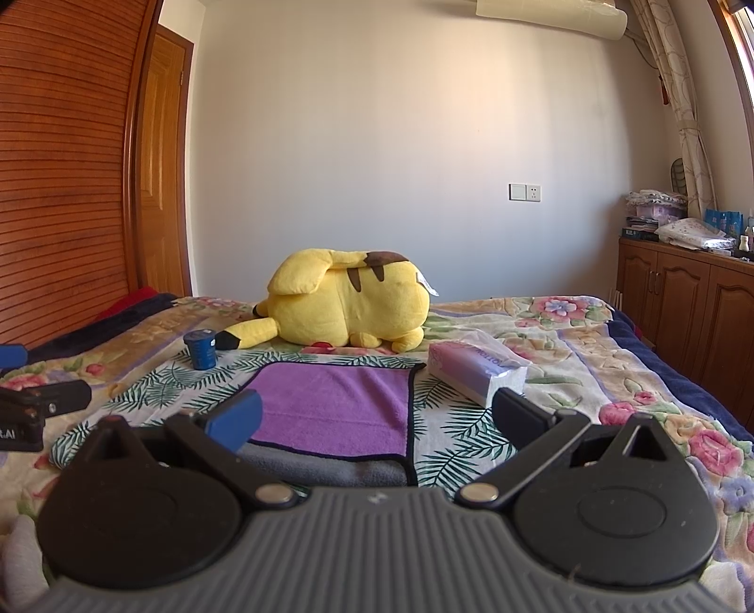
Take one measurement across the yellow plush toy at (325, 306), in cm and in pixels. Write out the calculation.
True span ~ 21.0 cm
Edge pixels: (325, 342), (327, 249)
Apparent span = sqrt((327 - 325)**2 + (342 - 249)**2) = 93 px
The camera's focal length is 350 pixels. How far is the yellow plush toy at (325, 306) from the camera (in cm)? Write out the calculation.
Depth = focal length * true span / apparent span = 350 * 21.0 / 93 = 79.0 cm
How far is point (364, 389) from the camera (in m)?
0.530
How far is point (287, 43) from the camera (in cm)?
150.2
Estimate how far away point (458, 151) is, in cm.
156.9
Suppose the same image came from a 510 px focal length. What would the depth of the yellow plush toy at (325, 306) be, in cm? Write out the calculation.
Depth = focal length * true span / apparent span = 510 * 21.0 / 93 = 115.2 cm
